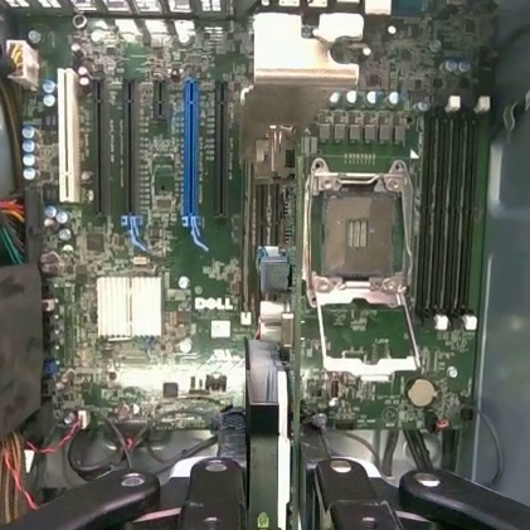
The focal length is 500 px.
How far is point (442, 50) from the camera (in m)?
0.335
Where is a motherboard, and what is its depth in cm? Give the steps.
Pixel: (168, 222)
Endpoints: (43, 207), (484, 207)
Apparent span = 484 − 43 = 441 px
Actual span ≈ 30.4 cm
Depth = focal length × actual span / apparent span = 500 × 30.4 / 441 = 34.5 cm
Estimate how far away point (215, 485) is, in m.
0.097
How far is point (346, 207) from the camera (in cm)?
34.3
